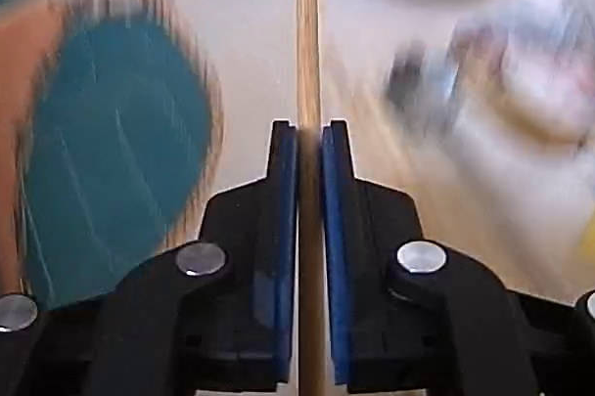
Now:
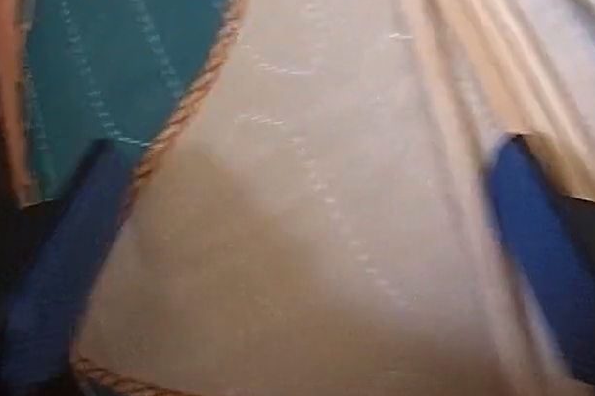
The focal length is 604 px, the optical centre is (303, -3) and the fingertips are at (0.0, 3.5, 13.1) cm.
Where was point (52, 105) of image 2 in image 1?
[51, 233]
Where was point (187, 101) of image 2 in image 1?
[169, 238]
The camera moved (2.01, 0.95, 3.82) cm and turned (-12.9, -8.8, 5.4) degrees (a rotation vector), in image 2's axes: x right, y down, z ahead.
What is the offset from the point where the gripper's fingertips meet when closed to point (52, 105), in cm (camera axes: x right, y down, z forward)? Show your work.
Match in image 1: (51, 233)
Lens distortion: noticeable, but triangulation still works here
Without the rotation = (51, 233) rotated by (12.9, 8.8, -5.4) degrees = (180, 95)
Shift in x = 180 - 52 = 128 px
Pixels from centre = 180 - 303 = -123 px
Depth = (focal length * move right - pixels from centre * move ahead) / shift = (604 * 2.01 - (-123) * 3.82) / 128 = (1214.04 - (-469.86)) / 128 = 1683.9 / 128 = 13.2 cm
Right of the camera ~ -5.9 cm
Down from the camera ~ 2.5 cm
Offset = (right, down, depth) - fingertips = (-5.9, 2.5, 13.2) - (0.0, 3.5, 13.1) = (-5.9, -1.0, 0.1) cm
Between the fingers? no
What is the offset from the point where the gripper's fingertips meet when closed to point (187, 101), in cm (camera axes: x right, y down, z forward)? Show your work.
Match in image 1: (169, 238)
Lens distortion: noticeable, but triangulation still works here
Without the rotation = (169, 238) rotated by (12.9, 8.8, -5.4) degrees = (284, 94)
Shift in x = 284 - 187 = 97 px
Pixels from centre = 284 - 303 = -19 px
Depth = (focal length * move right - pixels from centre * move ahead) / shift = (604 * 2.01 - (-19) * 3.82) / 97 = (1214.04 - (-72.58)) / 97 = 1286.62 / 97 = 13.3 cm
Right of the camera = (x - centre x) * depth / focal length = (187 - 303) * 13.3 / 604 = -2.6 cm
Down from the camera = (y - centre y) * depth / focal length = (101 - (-3)) * 13.3 / 604 = 2.3 cm
Offset = (right, down, depth) - fingertips = (-2.6, 2.3, 13.3) - (0.0, 3.5, 13.1) = (-2.6, -1.2, 0.2) cm
Between the fingers? maybe
